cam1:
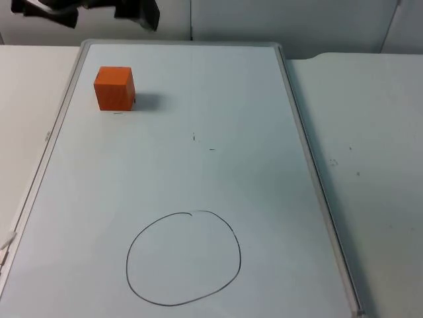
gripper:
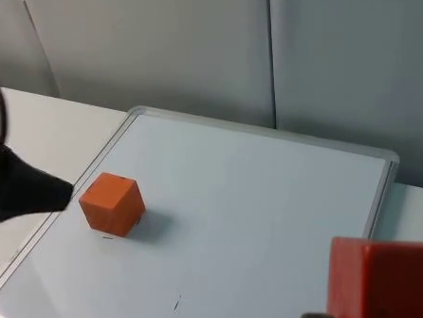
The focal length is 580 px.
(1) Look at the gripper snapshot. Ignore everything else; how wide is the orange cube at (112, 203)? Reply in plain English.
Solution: A gripper closing on the orange cube at (112, 203) needs an opening of about 7.0 cm.
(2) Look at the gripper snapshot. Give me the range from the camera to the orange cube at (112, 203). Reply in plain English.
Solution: Along the camera's viewing axis, the orange cube at (112, 203) is 66.0 cm out.
